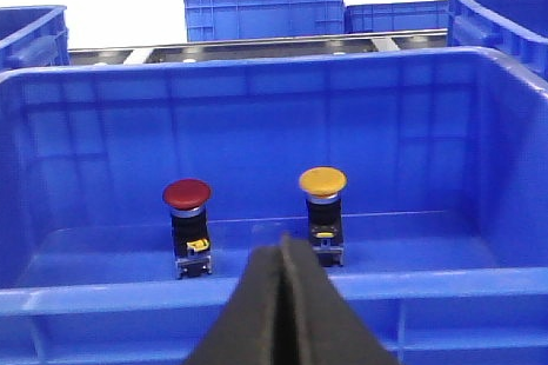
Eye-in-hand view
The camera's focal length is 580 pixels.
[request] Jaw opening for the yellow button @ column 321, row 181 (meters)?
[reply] roughly 0.038 meters
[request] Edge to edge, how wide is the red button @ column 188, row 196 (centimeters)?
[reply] Best guess: 3.9 centimeters.
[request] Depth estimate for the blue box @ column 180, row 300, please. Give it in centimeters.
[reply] The blue box @ column 180, row 300 sits about 21.0 centimeters away.
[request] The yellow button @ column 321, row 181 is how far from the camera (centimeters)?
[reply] Somewhere near 46.6 centimeters.
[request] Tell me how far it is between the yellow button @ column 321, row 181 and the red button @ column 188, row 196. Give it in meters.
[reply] Roughly 0.107 meters.
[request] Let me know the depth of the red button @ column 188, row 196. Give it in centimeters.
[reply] Somewhere near 46.2 centimeters.
